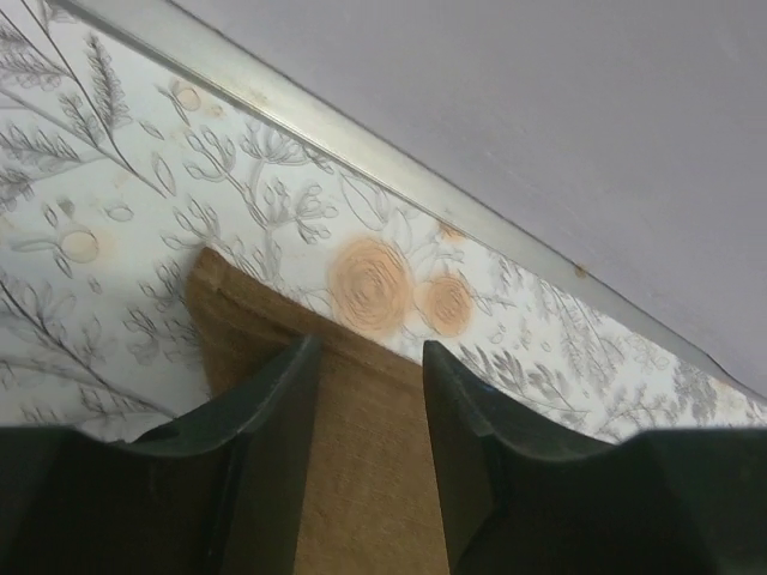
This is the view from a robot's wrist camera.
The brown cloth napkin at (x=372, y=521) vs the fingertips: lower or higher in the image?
Lower.

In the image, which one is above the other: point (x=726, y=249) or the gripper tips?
Point (x=726, y=249).

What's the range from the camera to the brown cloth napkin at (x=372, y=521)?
Approximately 17.8 cm.

